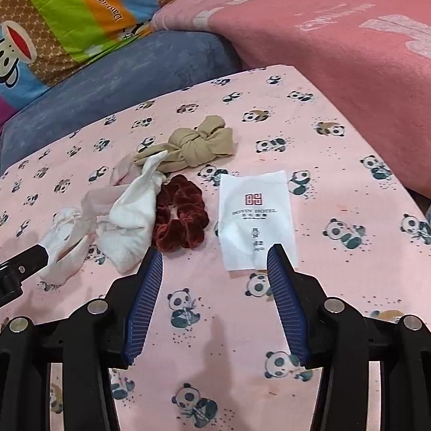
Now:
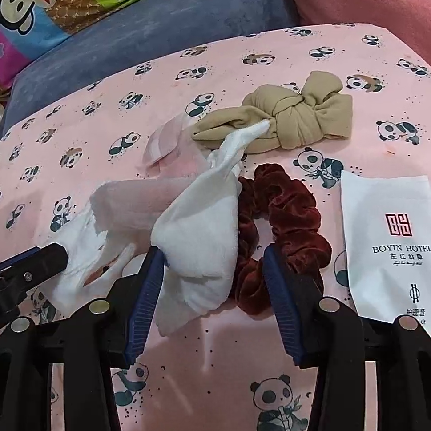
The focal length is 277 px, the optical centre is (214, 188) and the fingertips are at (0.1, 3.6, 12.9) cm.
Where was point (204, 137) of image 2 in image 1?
[140, 163]
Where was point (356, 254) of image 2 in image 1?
[223, 217]
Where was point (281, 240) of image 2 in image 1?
[177, 211]
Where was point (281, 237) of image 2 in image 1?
[177, 209]
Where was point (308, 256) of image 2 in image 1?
[192, 218]
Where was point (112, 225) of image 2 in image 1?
[90, 214]
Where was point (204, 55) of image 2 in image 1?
[152, 108]
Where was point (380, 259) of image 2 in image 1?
[235, 217]
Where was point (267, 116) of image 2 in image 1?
[176, 148]
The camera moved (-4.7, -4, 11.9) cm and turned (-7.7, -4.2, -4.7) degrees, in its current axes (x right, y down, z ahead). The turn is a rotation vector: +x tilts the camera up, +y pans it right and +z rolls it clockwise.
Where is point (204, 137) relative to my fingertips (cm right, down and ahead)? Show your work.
Match in image 1: (140, 163)
Lens distortion: too large to triangulate
Estimated depth ≈ 16.1 cm
Right of the camera = (x - centre x) · depth / focal length = (204 - 214) · 16.1 / 277 = -0.6 cm
Down from the camera = (y - centre y) · depth / focal length = (137 - 188) · 16.1 / 277 = -3.0 cm
From the fingertips = (right, down, depth) - fingertips = (-0.6, -3.0, 16.1) - (0.1, 3.6, 12.9) = (-0.7, -6.6, 3.2) cm
Between the fingers? no
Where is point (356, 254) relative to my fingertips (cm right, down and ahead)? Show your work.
Match in image 1: (223, 217)
Lens distortion: too large to triangulate
Estimated depth ≈ 12.4 cm
Right of the camera ≈ 7.2 cm
Down from the camera ≈ 3.4 cm
From the fingertips = (right, down, depth) - fingertips = (7.2, 3.4, 12.4) - (0.1, 3.6, 12.9) = (7.1, -0.2, -0.5) cm
Between the fingers? no
